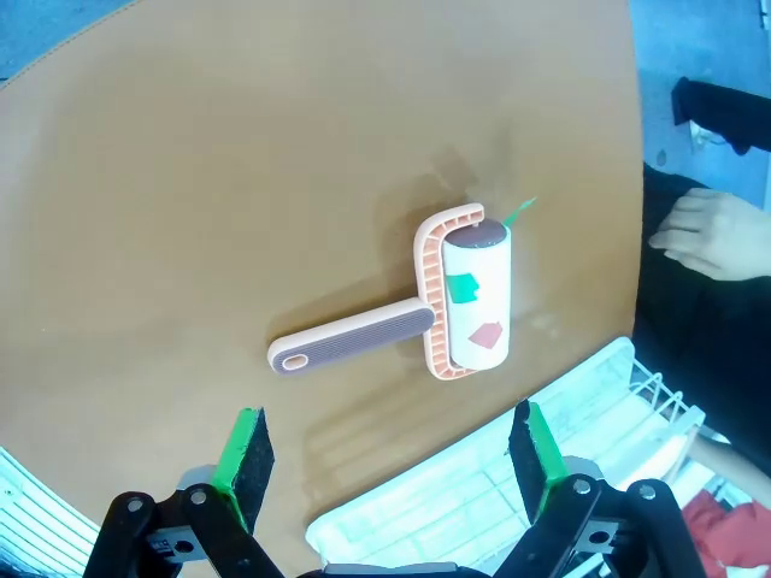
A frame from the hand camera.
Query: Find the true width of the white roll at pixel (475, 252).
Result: About 4.3 cm.
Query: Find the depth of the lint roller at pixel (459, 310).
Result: About 29.0 cm.
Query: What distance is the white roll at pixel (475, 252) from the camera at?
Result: About 26.1 cm.
